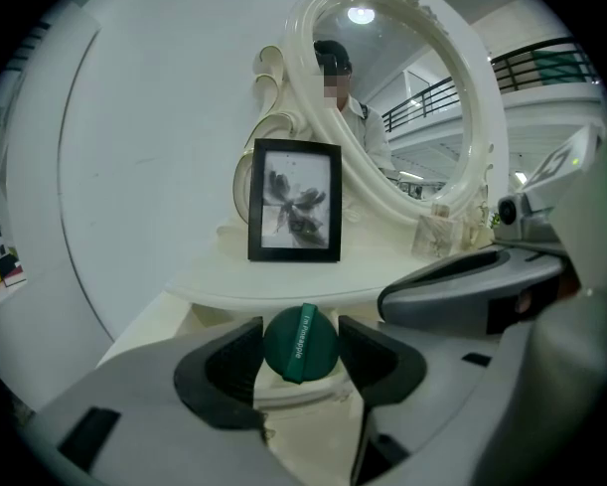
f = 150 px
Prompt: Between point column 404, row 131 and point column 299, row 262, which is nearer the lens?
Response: point column 299, row 262

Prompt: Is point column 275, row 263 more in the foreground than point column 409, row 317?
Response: no

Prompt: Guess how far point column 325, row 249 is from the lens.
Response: 18.4 centimeters

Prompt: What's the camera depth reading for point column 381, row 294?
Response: 9.1 centimeters

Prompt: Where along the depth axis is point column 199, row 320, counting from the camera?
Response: 12.6 centimeters

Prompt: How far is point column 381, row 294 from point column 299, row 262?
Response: 10.9 centimeters

